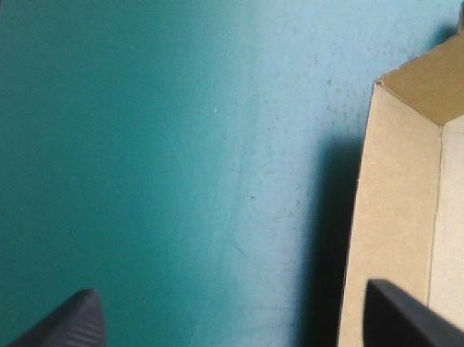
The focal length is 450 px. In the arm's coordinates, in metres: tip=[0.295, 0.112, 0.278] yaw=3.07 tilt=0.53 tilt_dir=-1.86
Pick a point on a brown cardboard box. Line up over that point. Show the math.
Brown cardboard box: at (439, 221)
Spot straight below the gripper: (193, 286)
Offset right in the image: about 0.190 m
Offset up in the image: about 0.045 m
Image right, in the arm's axes = (cos(yaw), sin(yaw)) = (cos(3.07), sin(3.07)) = (-0.997, 0.072)
Image up, in the arm's axes = (-sin(yaw), cos(yaw)) = (-0.072, -0.997)
Move = offset right * image right + offset up * image up = 0.190 * (-0.997, 0.072) + 0.045 * (-0.072, -0.997) = (-0.193, -0.031) m
New position = tip + move = (0.295, 0.112) + (-0.193, -0.031) = (0.102, 0.081) m
Distance to move = sqrt((-0.193)^2 + (-0.031)^2) = 0.195 m
Lined up to begin with (within 0.02 m)? 0.195 >= 0.02, so no
